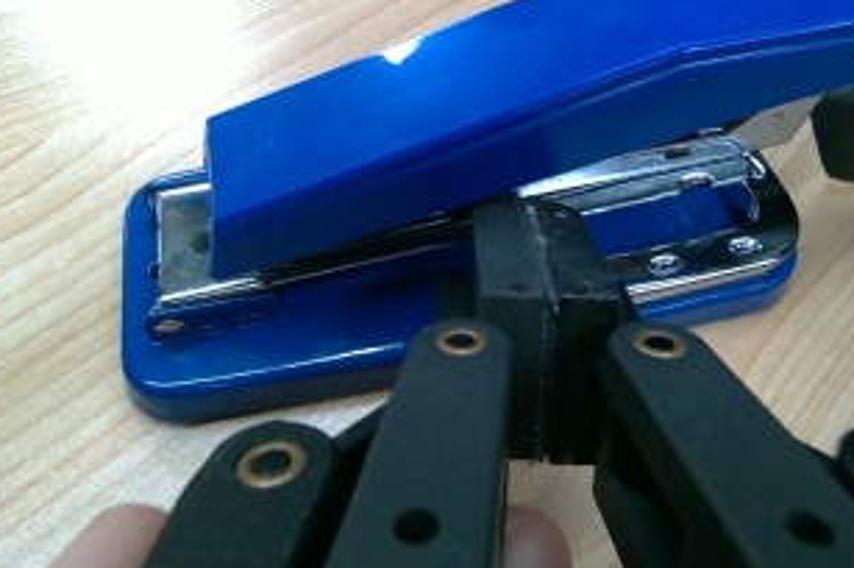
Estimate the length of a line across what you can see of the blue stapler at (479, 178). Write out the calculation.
Real size ≈ 12.9 cm
Edge pixels: (125, 253), (809, 110)
Size in pixels = √((809 − 125)² + (253 − 110)²) = 699 px
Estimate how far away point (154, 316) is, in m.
0.097
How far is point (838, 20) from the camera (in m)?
0.086
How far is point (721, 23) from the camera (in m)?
0.086
